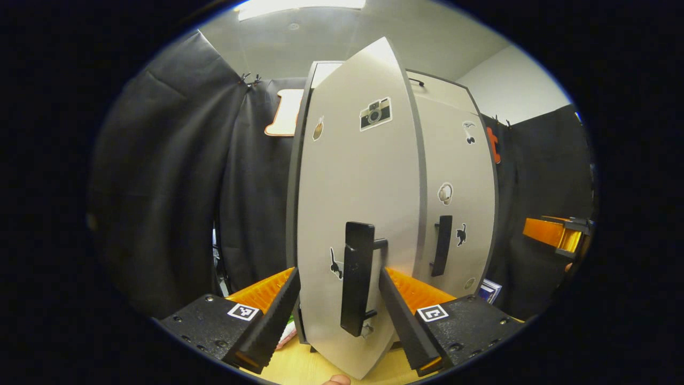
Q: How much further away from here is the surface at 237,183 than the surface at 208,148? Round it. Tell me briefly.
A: 13 centimetres behind.
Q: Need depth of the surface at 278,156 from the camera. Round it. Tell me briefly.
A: Roughly 62 centimetres.
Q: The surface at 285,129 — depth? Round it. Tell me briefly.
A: 62 centimetres from the camera.
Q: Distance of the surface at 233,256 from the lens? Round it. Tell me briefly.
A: About 55 centimetres from the camera.
